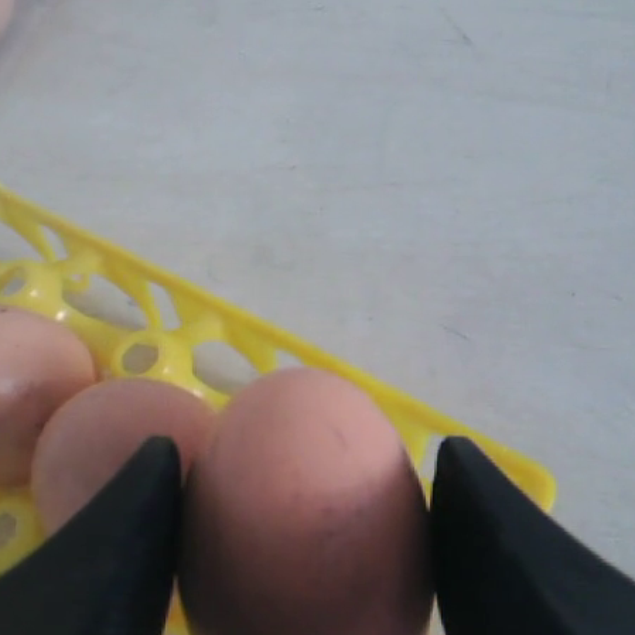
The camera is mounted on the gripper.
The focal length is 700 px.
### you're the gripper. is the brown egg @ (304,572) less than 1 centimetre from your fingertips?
No

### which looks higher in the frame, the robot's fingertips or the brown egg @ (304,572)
The robot's fingertips

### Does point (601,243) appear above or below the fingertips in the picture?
Above

